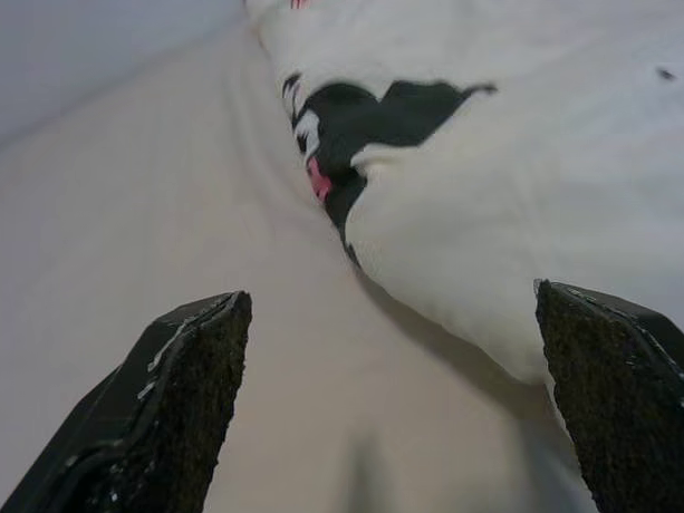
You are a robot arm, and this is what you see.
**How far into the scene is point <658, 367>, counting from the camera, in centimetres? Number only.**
6.4

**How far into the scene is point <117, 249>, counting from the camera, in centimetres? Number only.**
43.1

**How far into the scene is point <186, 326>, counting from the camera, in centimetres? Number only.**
7.9

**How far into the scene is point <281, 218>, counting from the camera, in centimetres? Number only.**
36.0

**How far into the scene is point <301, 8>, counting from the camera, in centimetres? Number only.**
50.4

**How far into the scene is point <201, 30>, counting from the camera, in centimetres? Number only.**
83.4

